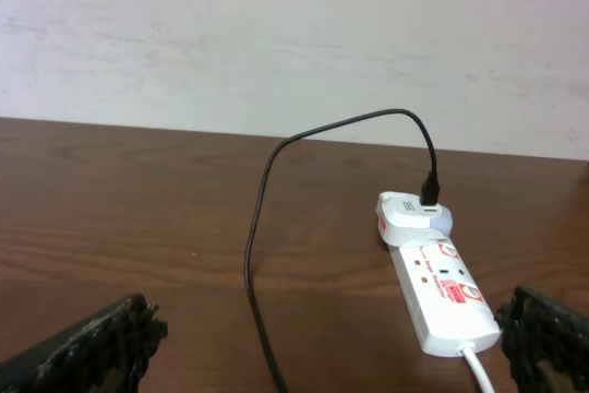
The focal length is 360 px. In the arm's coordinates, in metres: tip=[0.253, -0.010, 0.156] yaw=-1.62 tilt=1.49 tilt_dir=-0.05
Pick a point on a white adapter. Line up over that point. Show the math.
White adapter: at (457, 328)
Spot straight below the gripper: below the picture
Gap right in the picture ≈ 0.115 m
Gap up in the picture ≈ 0.123 m
Picture right, in the arm's axes = (cos(yaw), sin(yaw)) = (cos(-1.62), sin(-1.62)) = (-0.049, -0.999)
Picture up, in the arm's axes = (-sin(yaw), cos(yaw)) = (0.999, -0.049)
Move = gap right * picture right + gap up * picture up = 0.115 * (-0.049, -0.999) + 0.123 * (0.999, -0.049) = (0.117, -0.121) m
Goal = tip + move = (0.253, -0.010) + (0.117, -0.121) = (0.370, -0.131) m
Length of the move = sqrt(0.117^2 + (-0.121)^2) = 0.168 m
Lined up before moving (within 0.02 m)? 0.168 >= 0.02, so no
